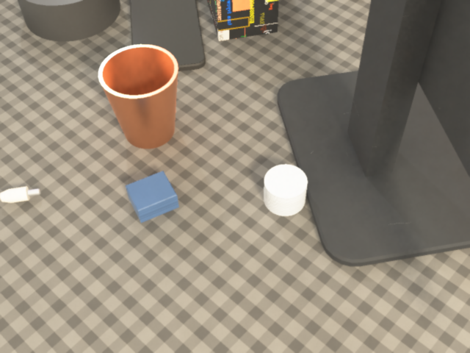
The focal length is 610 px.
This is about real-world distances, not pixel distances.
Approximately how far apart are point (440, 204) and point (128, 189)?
269mm

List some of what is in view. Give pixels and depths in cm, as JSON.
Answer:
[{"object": "cap", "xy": [285, 190], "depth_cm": 51.3}, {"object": "cup", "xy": [139, 78], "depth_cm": 57.7}]

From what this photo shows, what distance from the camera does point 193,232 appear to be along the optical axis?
519 mm

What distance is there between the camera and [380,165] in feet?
1.745

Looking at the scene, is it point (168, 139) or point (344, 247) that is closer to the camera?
point (344, 247)

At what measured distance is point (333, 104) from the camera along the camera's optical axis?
59.8 cm

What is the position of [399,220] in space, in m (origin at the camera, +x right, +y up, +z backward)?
(0.138, -0.037, -0.510)

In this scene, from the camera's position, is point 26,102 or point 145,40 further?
point 145,40

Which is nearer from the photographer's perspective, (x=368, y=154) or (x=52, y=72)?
(x=368, y=154)

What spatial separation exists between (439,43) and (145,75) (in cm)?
27.5

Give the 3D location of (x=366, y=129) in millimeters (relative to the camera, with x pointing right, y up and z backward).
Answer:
(112, 40, -518)

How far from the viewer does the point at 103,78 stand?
0.534 metres

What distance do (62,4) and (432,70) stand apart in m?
0.403

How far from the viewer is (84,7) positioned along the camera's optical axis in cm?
65.7

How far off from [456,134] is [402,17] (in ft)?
0.286

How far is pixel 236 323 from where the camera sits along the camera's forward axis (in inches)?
18.38

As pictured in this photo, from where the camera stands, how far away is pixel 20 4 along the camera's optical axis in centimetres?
67.1

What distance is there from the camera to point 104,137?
59.1 centimetres
